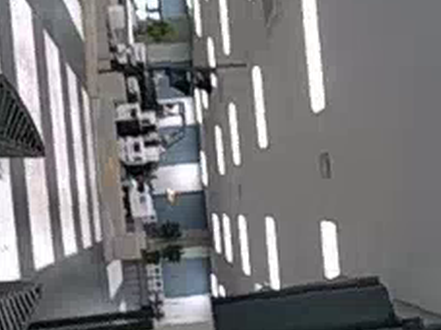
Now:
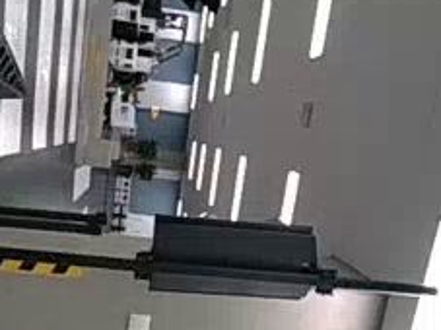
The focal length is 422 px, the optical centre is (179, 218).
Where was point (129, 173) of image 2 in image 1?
[157, 259]
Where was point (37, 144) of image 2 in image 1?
[69, 250]
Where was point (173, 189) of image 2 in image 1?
[204, 265]
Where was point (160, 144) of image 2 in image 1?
[182, 225]
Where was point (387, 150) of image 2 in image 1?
[423, 180]
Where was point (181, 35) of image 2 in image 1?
[181, 120]
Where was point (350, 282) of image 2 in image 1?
[440, 327]
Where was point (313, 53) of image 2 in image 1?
[316, 107]
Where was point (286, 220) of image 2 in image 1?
[333, 273]
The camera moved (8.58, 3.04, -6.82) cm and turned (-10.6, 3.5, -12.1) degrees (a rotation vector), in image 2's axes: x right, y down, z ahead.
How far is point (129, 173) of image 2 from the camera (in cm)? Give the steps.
Match in image 1: (157, 259)
Lens distortion: small
With the camera's turn undone = (157, 259) rotated by (10.6, -3.5, 12.1) degrees = (131, 173)
Disparity in x = 131 - 129 = 2 px, too small to triangulate
Depth ≈ 1072.7 cm
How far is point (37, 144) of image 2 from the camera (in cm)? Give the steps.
Match in image 1: (69, 250)
Lens distortion: small
With the camera's turn undone = (69, 250) rotated by (10.6, -3.5, 12.1) degrees = (44, 145)
Disparity in x = 44 - 37 = 7 px, too small to triangulate
Depth ≈ 389.2 cm
